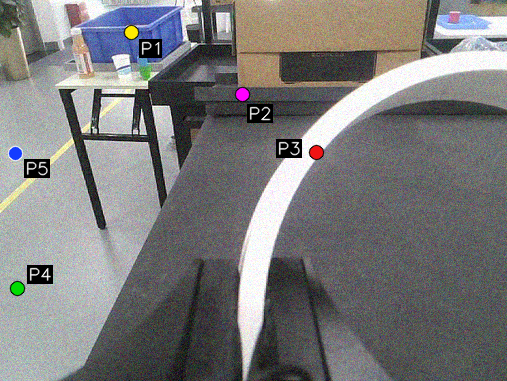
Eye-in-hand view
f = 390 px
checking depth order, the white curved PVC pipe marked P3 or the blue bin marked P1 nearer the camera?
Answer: Going with the white curved PVC pipe.
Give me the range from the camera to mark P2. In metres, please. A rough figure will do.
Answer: Roughly 1.1m from the viewpoint.
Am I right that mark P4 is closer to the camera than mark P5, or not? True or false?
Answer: True
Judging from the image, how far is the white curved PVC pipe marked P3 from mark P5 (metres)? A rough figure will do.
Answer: ~3.2m
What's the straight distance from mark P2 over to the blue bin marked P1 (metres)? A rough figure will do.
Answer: Estimated: 0.9m.
